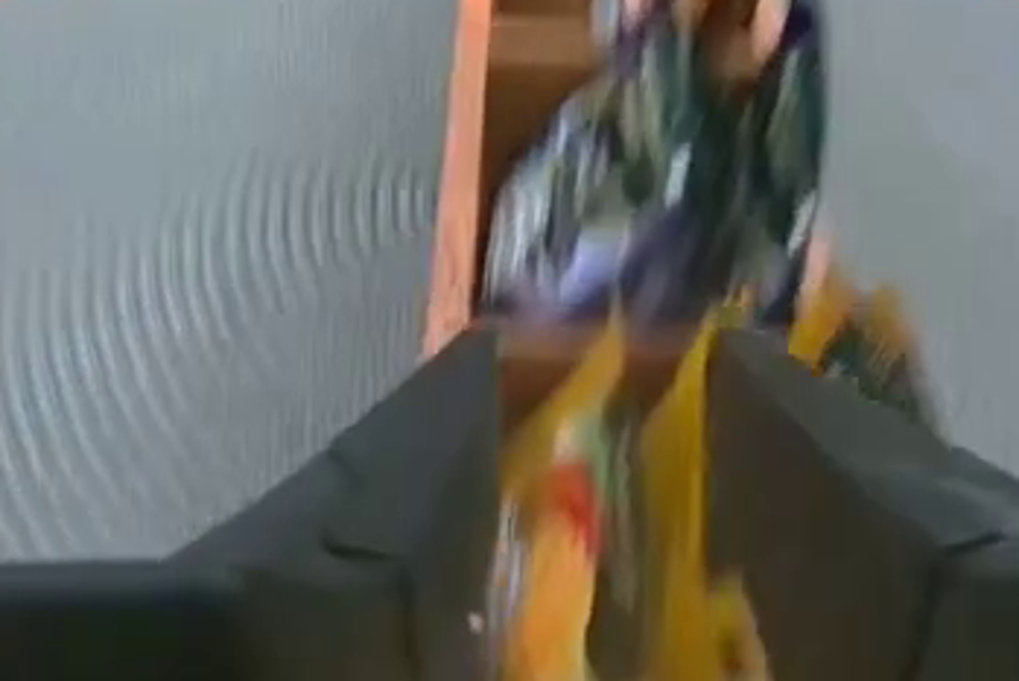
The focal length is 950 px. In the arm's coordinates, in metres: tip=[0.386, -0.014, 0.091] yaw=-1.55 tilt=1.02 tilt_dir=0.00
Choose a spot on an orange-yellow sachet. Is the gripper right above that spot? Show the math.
Orange-yellow sachet: at (564, 586)
Spot straight below the gripper: (572, 524)
Offset right in the image ≈ -0.001 m
Offset up in the image ≈ -0.009 m
Image right, in the arm's axes = (cos(yaw), sin(yaw)) = (cos(-1.55), sin(-1.55)) = (0.021, -1.000)
Image up, in the arm's axes = (-sin(yaw), cos(yaw)) = (1.000, 0.021)
Move = offset right × image right + offset up × image up = -0.001 × (0.021, -1.000) + (-0.009) × (1.000, 0.021) = (-0.009, 0.001) m
New position = tip + move = (0.386, -0.014) + (-0.009, 0.001) = (0.377, -0.013) m
Length of the move = √((-0.009)² + 0.001²) = 0.009 m
Lined up (within 0.02 m)? 0.009 < 0.02, so yes
